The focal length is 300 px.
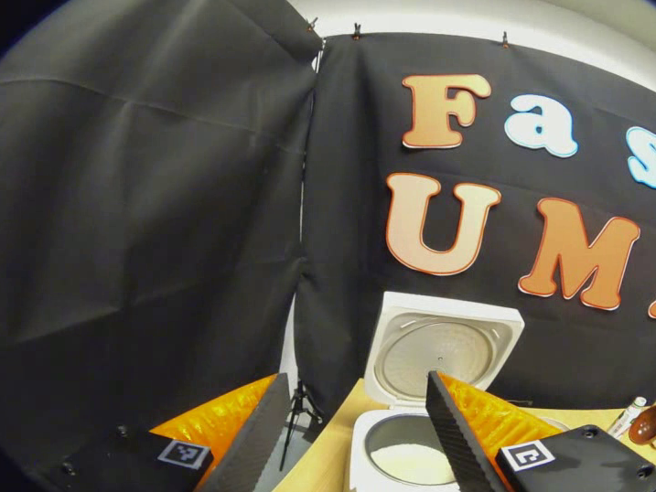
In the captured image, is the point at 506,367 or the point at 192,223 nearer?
the point at 192,223

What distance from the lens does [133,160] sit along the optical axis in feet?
1.237

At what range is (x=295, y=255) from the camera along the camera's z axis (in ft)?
3.212

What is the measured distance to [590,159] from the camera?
55.2 centimetres

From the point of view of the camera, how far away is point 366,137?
89.3 cm

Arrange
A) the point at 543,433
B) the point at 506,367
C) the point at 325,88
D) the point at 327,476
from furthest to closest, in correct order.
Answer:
the point at 325,88 → the point at 506,367 → the point at 327,476 → the point at 543,433

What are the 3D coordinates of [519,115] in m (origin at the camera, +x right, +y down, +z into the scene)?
(0.548, -0.451, 0.646)

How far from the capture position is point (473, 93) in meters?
0.709

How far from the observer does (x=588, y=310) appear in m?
0.569

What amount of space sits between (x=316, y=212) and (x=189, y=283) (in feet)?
1.661

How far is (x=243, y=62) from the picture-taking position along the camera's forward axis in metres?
0.573

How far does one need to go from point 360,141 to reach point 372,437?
3.009 feet

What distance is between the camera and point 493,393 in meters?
0.701

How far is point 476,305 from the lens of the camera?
390mm

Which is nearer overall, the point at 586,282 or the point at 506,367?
the point at 586,282

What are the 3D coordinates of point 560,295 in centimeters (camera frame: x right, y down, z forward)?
(64.3, 15.4, 61.5)

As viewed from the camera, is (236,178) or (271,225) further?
(271,225)

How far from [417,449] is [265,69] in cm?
110.9

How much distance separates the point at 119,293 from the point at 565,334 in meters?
1.071

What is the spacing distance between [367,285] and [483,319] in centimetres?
57.6

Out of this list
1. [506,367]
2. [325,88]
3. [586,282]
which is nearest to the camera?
[586,282]

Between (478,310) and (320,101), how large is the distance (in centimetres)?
91.2

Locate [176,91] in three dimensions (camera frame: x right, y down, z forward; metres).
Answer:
(-0.292, -0.326, 0.420)
